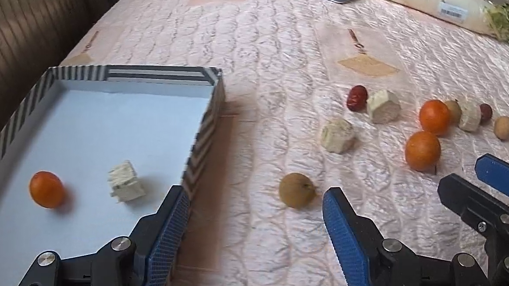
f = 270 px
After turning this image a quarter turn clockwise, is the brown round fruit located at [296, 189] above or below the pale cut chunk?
Below.
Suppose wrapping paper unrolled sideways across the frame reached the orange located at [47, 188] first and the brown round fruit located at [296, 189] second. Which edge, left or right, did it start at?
Left.
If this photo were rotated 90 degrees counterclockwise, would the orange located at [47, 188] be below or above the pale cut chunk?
Below.
